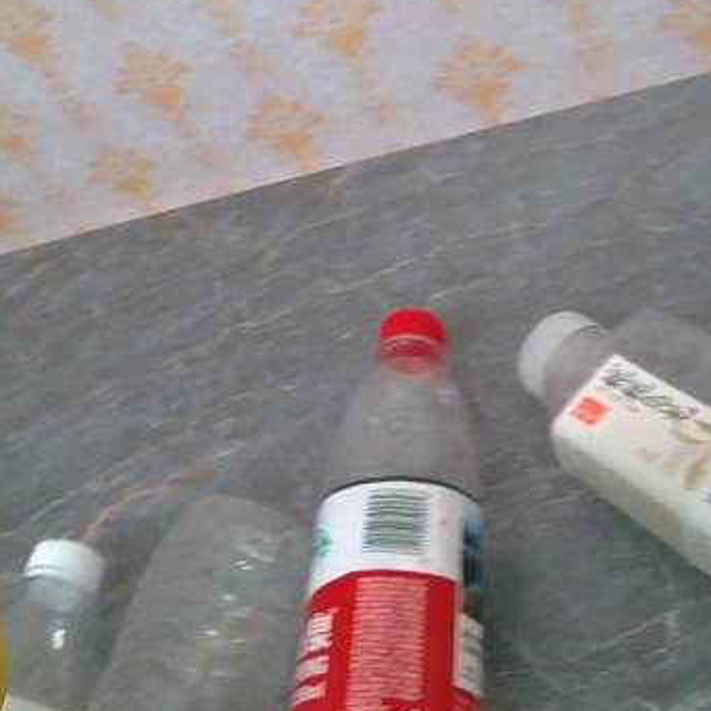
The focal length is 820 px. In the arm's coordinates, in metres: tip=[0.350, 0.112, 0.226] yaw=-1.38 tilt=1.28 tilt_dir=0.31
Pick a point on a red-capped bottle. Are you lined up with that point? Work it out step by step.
Red-capped bottle: pixel (397, 591)
Where the gripper would land, going straight down: below the image
Gap right in the image ≈ -0.065 m
Gap up in the image ≈ 0.093 m
Image right, in the arm's axes = (cos(yaw), sin(yaw)) = (cos(-1.38), sin(-1.38)) = (0.190, -0.982)
Image up, in the arm's axes = (-sin(yaw), cos(yaw)) = (0.982, 0.190)
Move = gap right × image right + gap up × image up = -0.065 × (0.190, -0.982) + 0.093 × (0.982, 0.190) = (0.079, 0.082) m
Target = tip + move = (0.350, 0.112) + (0.079, 0.082) = (0.429, 0.194) m
Length of the move = √(0.079² + 0.082²) = 0.114 m
Lined up (within 0.02 m)? 0.114 ≥ 0.02, so no
